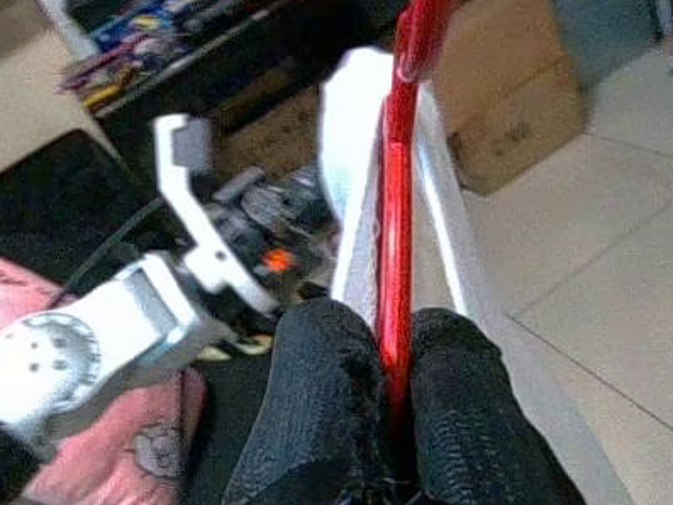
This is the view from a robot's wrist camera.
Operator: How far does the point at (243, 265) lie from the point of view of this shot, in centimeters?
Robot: 34.0 centimeters or so.
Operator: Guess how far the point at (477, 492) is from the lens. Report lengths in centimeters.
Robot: 6.2 centimeters, roughly.
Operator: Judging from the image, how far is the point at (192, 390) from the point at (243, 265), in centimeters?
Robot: Just about 59.2 centimeters.
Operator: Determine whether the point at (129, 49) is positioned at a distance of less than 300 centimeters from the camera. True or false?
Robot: true
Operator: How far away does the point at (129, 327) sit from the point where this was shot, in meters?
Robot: Close to 0.348 meters.
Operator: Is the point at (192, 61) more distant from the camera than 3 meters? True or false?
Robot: false
